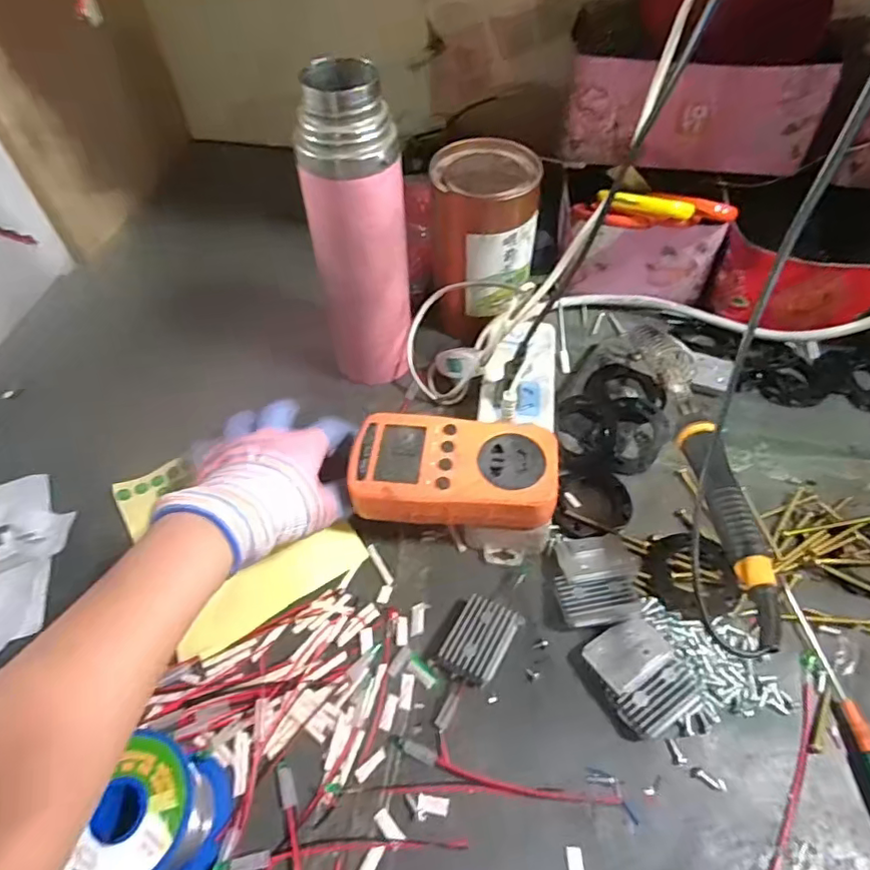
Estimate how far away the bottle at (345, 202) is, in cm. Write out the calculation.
Edges: (336, 58), (374, 385)
True span ≈ 23.3 cm
Apparent span = sqrt((374 - 336)^2 + (385 - 58)^2) = 329 px
Focal length ≈ 570 px
Distance from the camera = focal length * true span / apparent span = 570 * 23.3 / 329 = 40.4 cm
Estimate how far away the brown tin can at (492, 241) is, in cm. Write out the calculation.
Edges: (468, 138), (468, 345)
True span ≈ 17.2 cm
Apparent span = 345 - 138 = 207 px
Distance from the camera = focal length * true span / apparent span = 570 * 17.2 / 207 = 47.4 cm
